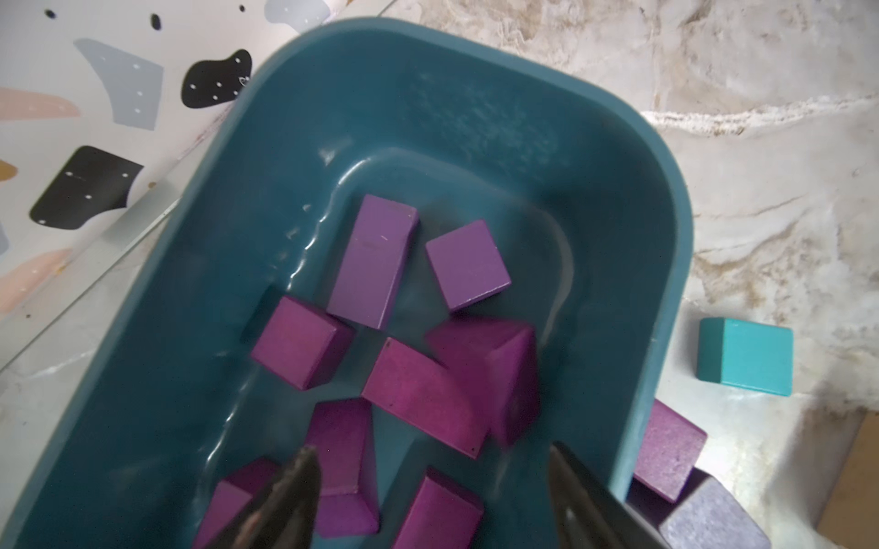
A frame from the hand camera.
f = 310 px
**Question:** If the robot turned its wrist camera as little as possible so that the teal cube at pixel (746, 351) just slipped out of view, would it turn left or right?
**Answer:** Left.

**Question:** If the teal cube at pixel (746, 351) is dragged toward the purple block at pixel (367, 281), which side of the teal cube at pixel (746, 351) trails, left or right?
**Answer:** Right.

